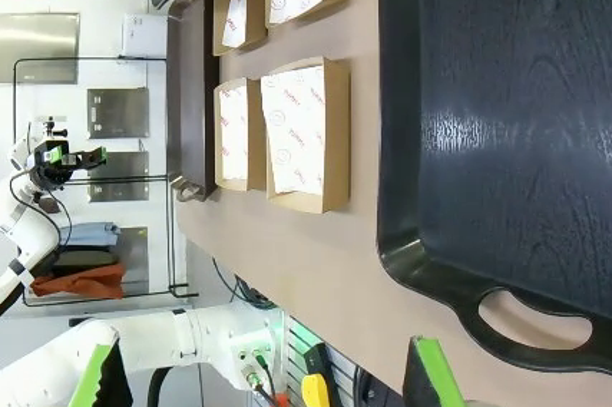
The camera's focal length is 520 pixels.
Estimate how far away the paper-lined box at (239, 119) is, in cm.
68.5
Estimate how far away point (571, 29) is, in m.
0.236
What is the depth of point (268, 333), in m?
0.997
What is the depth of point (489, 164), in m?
0.307
